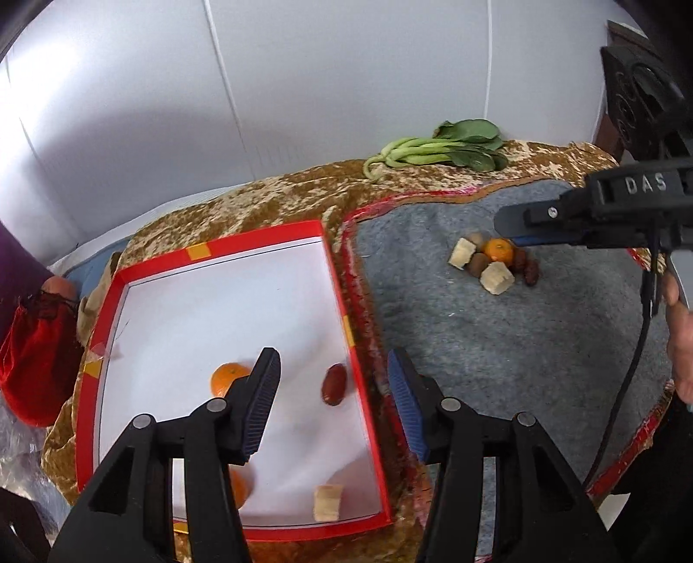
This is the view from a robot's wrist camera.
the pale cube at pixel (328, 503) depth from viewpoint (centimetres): 11.3
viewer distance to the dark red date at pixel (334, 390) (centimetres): 17.2
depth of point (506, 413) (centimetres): 14.7
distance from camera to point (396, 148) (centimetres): 34.3
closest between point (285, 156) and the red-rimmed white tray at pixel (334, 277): red-rimmed white tray at pixel (334, 277)
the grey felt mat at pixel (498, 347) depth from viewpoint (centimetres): 18.1
